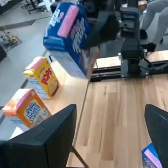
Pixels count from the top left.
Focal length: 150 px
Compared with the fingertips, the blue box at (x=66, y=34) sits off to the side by 53 millimeters left.
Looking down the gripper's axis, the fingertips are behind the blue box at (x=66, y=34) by 115 millimeters.
